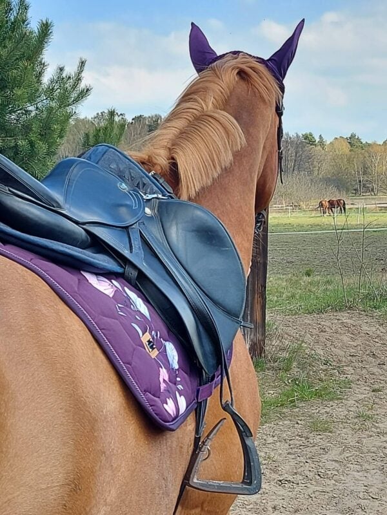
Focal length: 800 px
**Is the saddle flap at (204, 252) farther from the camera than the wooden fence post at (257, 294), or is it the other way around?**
wooden fence post

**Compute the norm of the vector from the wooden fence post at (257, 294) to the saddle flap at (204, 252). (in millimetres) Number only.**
2338

